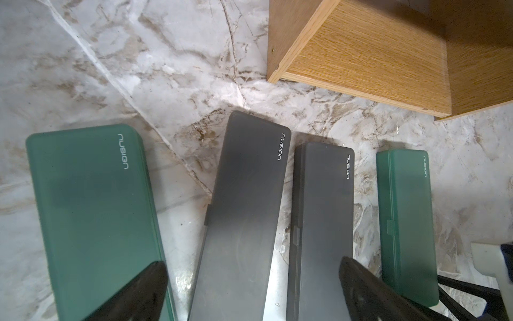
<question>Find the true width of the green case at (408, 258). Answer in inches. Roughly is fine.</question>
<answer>about 3 in</answer>
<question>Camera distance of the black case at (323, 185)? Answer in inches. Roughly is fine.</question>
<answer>about 8 in</answer>
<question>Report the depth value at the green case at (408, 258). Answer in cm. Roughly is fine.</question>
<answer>about 23 cm</answer>
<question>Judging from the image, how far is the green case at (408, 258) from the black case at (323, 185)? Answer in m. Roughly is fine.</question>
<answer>about 0.15 m</answer>
